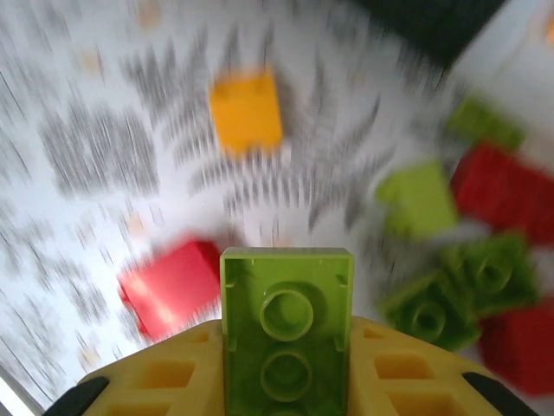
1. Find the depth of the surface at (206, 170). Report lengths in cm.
I'd estimate 18.3 cm.
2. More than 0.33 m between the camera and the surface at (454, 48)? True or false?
false
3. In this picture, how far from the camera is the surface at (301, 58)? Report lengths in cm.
Depth: 18.7 cm.
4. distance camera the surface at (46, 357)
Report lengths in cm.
Roughly 17.7 cm from the viewpoint.
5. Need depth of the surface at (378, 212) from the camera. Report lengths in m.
About 0.174 m from the camera.
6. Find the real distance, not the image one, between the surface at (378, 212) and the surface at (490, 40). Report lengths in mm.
Close to 88 mm.
